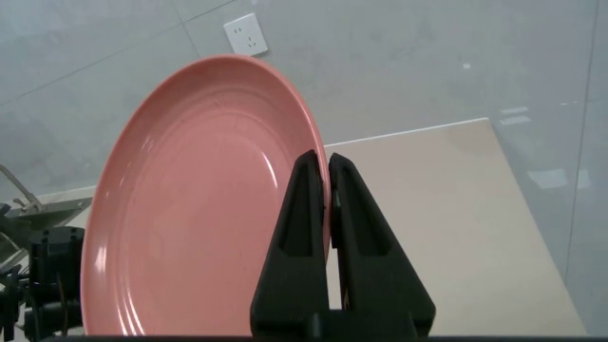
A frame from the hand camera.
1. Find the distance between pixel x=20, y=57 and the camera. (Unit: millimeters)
902 millimeters
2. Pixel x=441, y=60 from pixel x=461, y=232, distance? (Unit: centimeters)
40.6 centimeters
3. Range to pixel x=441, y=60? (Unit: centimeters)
64.3 centimeters
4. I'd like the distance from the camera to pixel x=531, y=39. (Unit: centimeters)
58.3 centimeters
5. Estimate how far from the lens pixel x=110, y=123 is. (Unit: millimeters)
986 millimeters
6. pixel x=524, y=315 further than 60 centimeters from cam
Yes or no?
No
